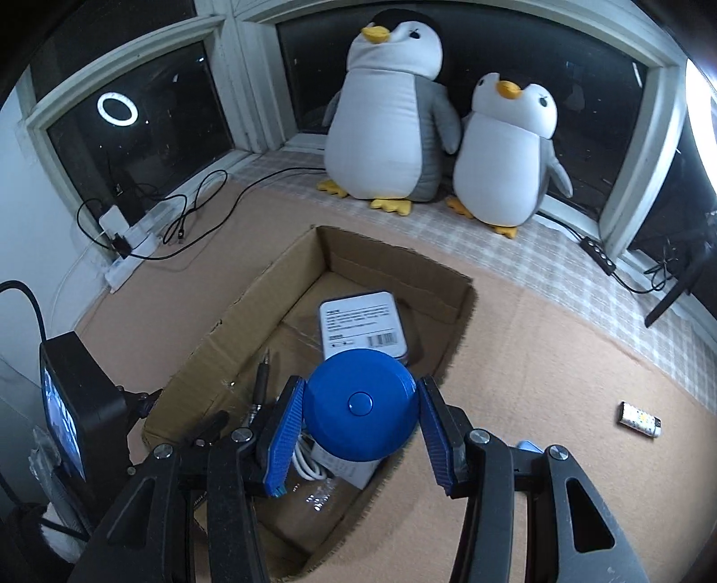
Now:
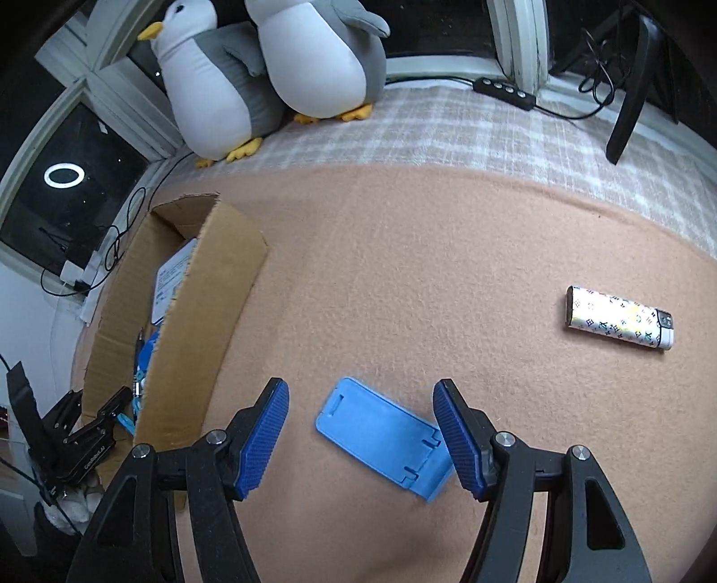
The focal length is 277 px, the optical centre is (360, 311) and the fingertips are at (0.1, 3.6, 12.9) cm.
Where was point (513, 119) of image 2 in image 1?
[602, 282]
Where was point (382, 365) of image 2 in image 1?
[542, 435]
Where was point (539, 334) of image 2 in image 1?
[607, 424]
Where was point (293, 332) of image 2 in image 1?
[485, 406]
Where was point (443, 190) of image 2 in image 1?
[570, 329]
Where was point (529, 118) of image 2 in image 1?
[609, 282]
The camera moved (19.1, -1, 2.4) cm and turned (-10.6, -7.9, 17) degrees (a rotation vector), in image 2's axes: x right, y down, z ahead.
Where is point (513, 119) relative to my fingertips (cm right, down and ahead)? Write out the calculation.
Match in image 1: (602, 282)
Lens distortion: too large to triangulate
Depth ≈ 17.6 cm
Right of the camera ≈ 13.9 cm
Down from the camera ≈ -17.2 cm
Offset = (right, down, depth) - fingertips = (13.9, -17.2, 17.6) - (0.1, 3.6, 12.9) = (13.8, -20.8, 4.7) cm
If I closed now, would that point be between the fingertips? no
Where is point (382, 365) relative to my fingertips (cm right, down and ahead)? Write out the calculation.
Match in image 1: (542, 435)
Lens distortion: too large to triangulate
Depth ≈ 14.8 cm
Right of the camera = (x - centre x) · depth / focal length = (382 - 360) · 14.8 / 277 = 1.2 cm
Down from the camera = (y - centre y) · depth / focal length = (365 - 311) · 14.8 / 277 = 2.9 cm
Offset = (right, down, depth) - fingertips = (1.2, 2.9, 14.8) - (0.1, 3.6, 12.9) = (1.1, -0.7, 1.9) cm
If I closed now, would that point be between the fingertips? no
